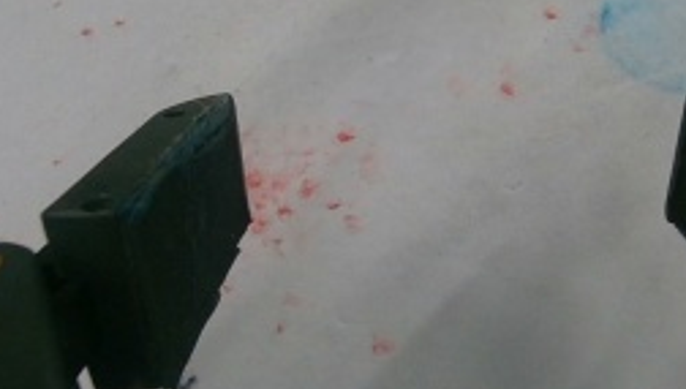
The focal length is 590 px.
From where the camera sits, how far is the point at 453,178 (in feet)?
0.484

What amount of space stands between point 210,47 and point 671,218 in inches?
5.83

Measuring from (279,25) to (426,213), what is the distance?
0.280 ft

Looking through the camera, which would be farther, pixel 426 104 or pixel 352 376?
pixel 426 104

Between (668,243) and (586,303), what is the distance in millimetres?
23

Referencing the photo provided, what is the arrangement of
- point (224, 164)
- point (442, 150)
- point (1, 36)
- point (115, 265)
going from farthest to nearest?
point (1, 36) → point (442, 150) → point (224, 164) → point (115, 265)

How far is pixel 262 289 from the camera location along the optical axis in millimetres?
148

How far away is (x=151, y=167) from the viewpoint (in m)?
0.084

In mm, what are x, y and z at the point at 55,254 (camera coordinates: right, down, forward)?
(-35, 7, 78)

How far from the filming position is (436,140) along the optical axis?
155 mm

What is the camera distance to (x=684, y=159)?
92 mm

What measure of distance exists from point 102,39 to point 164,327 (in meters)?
0.158

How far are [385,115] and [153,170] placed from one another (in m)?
0.090

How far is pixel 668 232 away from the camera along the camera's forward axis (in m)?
0.125

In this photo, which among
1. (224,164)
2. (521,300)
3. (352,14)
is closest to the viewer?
(224,164)

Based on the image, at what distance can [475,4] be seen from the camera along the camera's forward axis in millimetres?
173

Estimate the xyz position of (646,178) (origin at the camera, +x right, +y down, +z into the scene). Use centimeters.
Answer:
(7.2, -0.4, 13.2)

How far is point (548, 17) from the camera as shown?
163 mm

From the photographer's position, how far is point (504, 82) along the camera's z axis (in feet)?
0.514

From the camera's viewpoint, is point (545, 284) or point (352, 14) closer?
point (545, 284)

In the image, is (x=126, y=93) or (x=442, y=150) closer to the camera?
(x=442, y=150)

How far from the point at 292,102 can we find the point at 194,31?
2.00 inches

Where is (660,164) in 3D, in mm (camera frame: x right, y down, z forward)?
(76, -7, 133)
